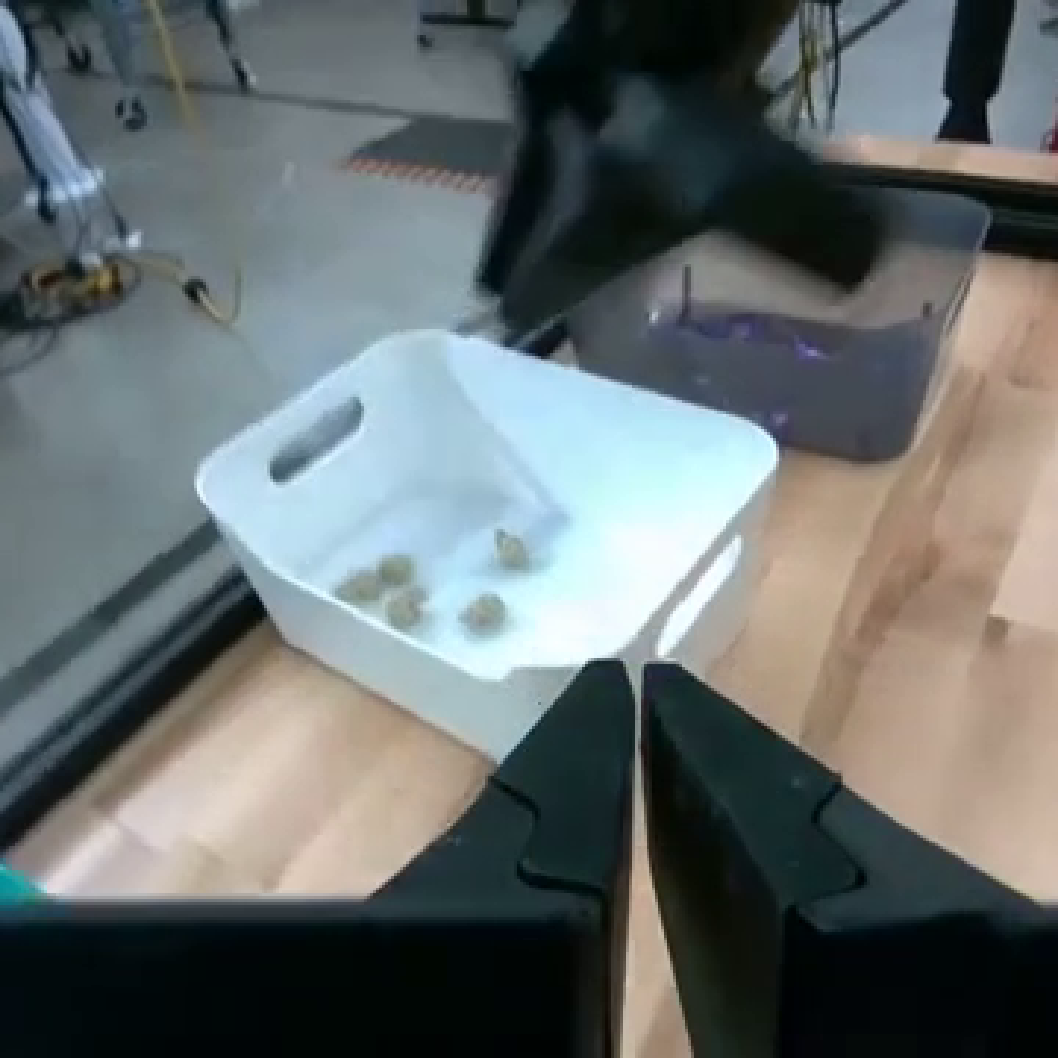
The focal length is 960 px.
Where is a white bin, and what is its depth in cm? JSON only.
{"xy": [454, 442], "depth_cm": 45.3}
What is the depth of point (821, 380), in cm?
44.2
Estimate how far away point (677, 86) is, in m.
0.227
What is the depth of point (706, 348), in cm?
46.0
